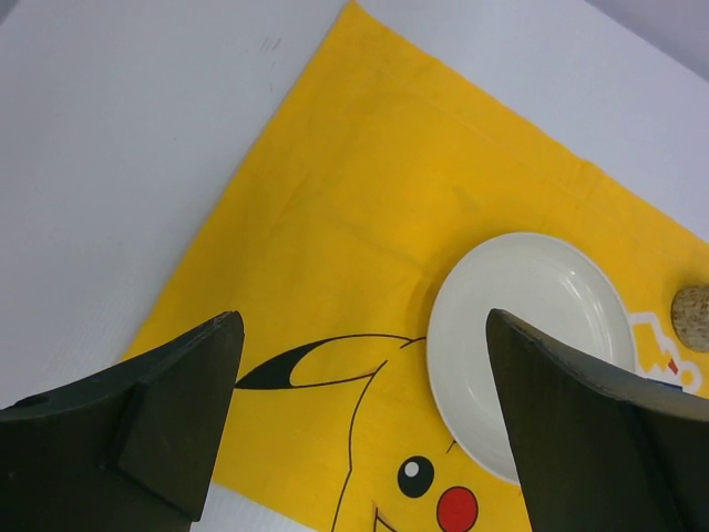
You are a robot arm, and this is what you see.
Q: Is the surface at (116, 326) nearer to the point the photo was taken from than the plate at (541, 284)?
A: yes
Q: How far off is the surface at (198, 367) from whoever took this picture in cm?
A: 11.1 centimetres
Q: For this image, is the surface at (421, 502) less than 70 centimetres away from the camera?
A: yes
